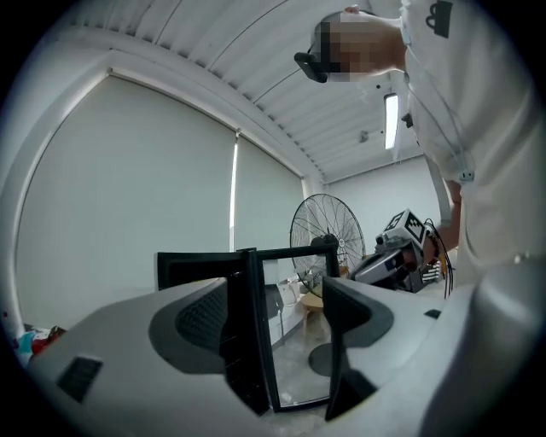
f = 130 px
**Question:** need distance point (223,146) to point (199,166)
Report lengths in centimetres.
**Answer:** 46.5 centimetres

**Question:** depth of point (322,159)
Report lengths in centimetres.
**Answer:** 264.0 centimetres

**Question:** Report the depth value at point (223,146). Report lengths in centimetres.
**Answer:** 136.1 centimetres

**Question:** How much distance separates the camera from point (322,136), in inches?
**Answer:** 80.7 inches

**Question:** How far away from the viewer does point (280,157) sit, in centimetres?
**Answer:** 208.9 centimetres

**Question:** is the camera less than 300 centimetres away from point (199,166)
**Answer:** yep

